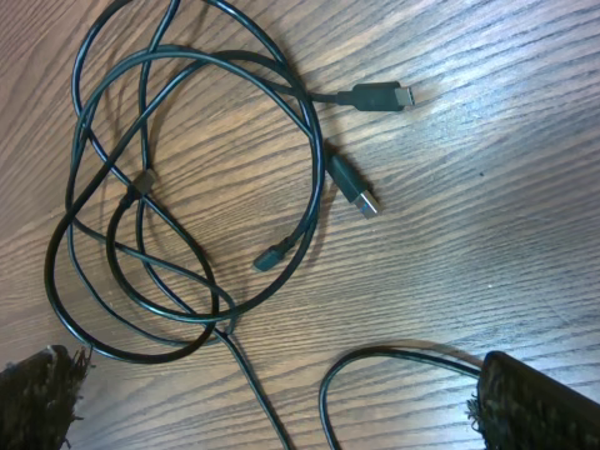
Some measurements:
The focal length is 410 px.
In this image, the depth of point (143,76) is roughly 255 millimetres.
From where the picture was taken, point (378,146) is about 214 millimetres away.
Point (334,359) sits 255 millimetres from the camera.
In camera coordinates, point (503,416) has a depth of 88 millimetres.
Between point (500,349) and point (308,396), the one more in the foreground is point (500,349).
In camera coordinates, point (295,126) has a depth of 231 millimetres.
A string stretched from point (503,416) to point (378,146) would measure 150 millimetres.
